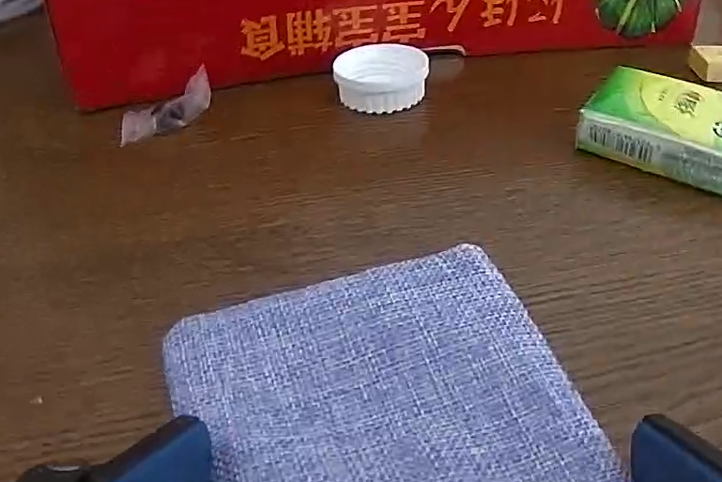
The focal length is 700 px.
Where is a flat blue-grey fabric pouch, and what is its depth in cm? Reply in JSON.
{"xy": [387, 430], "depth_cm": 16.0}
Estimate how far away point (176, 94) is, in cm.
30.6
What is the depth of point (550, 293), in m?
0.203
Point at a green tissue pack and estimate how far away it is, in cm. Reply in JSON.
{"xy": [670, 127], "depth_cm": 24.1}
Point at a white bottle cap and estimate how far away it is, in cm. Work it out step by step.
Pixel: (382, 79)
Edges: (332, 79), (426, 79)
Size in the image = 426 - 332 = 94 px
Actual size ≈ 3.9 cm
Depth = focal length · actual size / size in the image = 700 · 3.9 / 94 = 29.0 cm
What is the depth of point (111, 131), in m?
0.287
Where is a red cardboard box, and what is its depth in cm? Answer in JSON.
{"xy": [368, 15], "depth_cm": 30.4}
